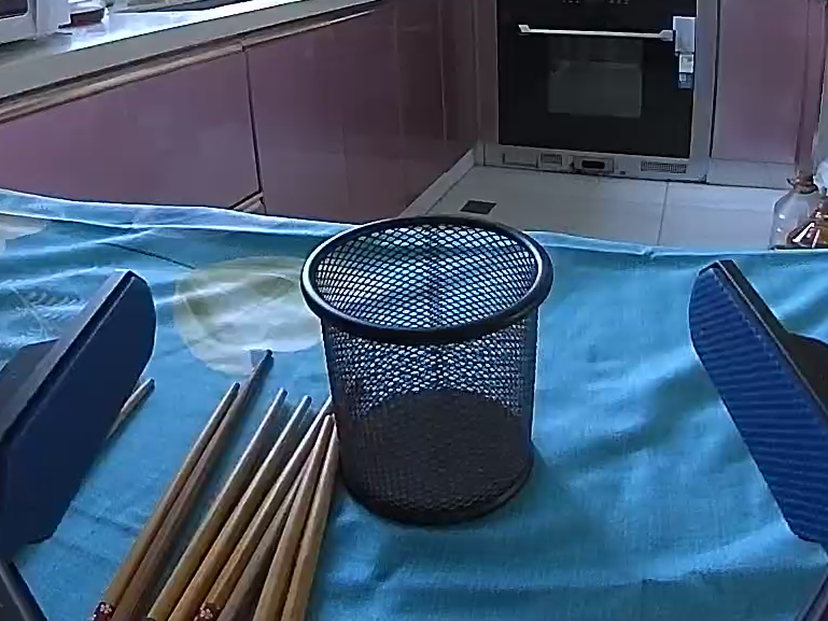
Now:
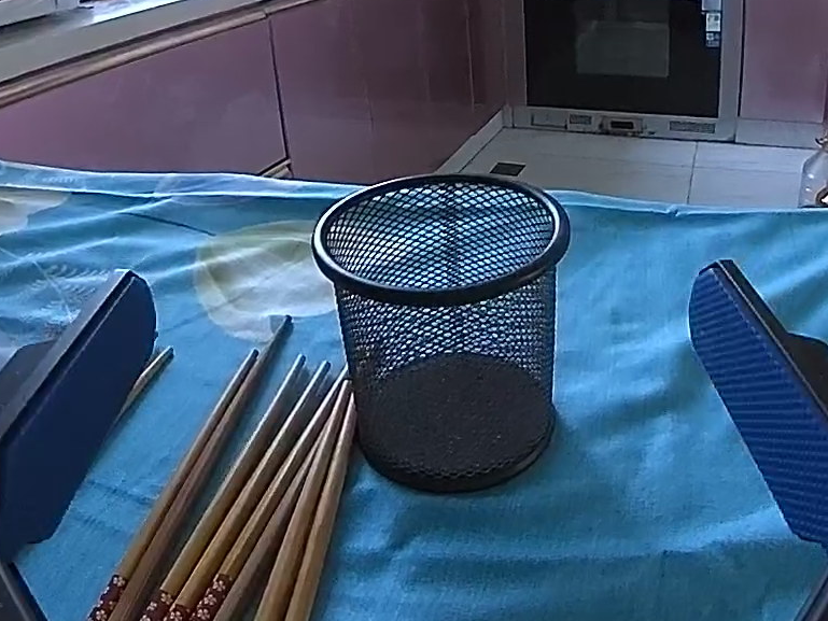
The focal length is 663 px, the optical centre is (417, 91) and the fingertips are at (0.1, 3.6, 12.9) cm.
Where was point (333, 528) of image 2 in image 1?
[318, 557]
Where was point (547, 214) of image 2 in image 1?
[529, 256]
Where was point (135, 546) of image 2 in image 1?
[121, 573]
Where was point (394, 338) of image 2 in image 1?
[380, 375]
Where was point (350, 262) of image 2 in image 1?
[336, 299]
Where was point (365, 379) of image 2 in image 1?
[348, 414]
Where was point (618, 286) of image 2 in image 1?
[595, 325]
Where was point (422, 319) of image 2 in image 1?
[409, 357]
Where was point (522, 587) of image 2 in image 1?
[506, 614]
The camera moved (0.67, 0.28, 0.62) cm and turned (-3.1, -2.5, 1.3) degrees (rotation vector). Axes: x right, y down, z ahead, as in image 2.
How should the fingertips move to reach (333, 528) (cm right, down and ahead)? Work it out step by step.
In image 1: (318, 557)
Lens distortion: too large to triangulate
Depth by eye ≈ 20.2 cm
Right of the camera ≈ -3.0 cm
Down from the camera ≈ 15.9 cm
Offset = (right, down, depth) - fingertips = (-3.0, 15.9, 20.2) - (0.1, 3.6, 12.9) = (-3.1, 12.3, 7.3) cm
Would closing now pinch that exact spot? no
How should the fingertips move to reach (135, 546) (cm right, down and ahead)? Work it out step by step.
In image 1: (121, 573)
Lens distortion: too large to triangulate
Depth by eye ≈ 18.5 cm
Right of the camera ≈ -10.4 cm
Down from the camera ≈ 16.8 cm
Offset = (right, down, depth) - fingertips = (-10.4, 16.8, 18.5) - (0.1, 3.6, 12.9) = (-10.5, 13.2, 5.6) cm
Would closing now pinch that exact spot? no
